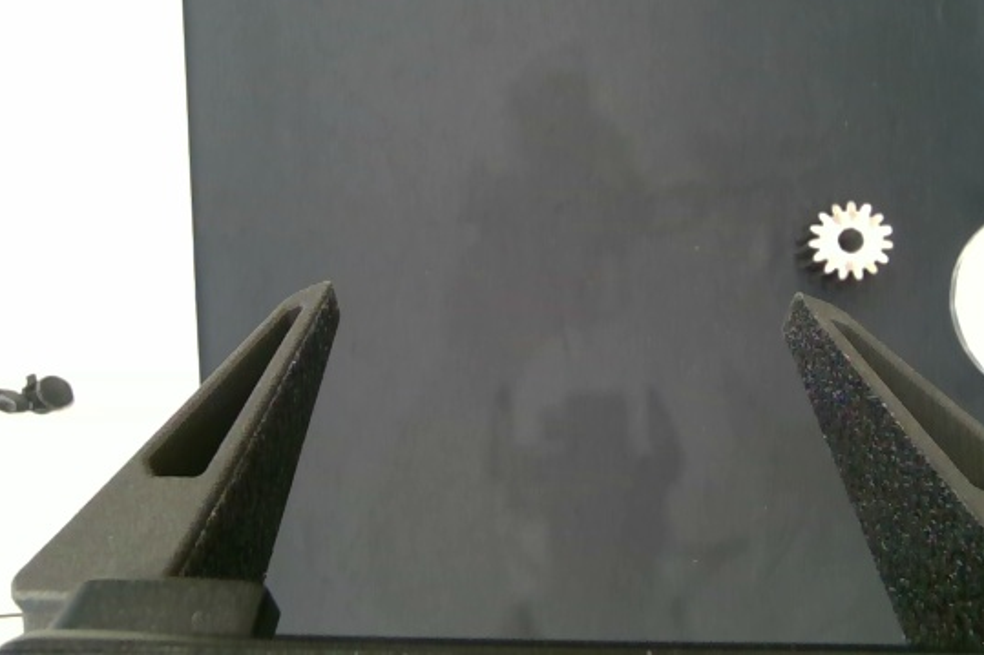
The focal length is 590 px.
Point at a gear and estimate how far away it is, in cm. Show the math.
Position in the image: (851, 243)
Edges: (817, 236), (891, 245)
Span in pixels = sqrt((891 - 817)^2 + (245 - 236)^2) = 75 px
Real span ≈ 4.6 cm
Depth = focal length * real span / span in pixels = 590 * 4.6 / 75 = 36.2 cm
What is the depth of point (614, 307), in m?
0.43
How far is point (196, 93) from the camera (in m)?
0.48
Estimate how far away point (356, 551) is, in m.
0.44
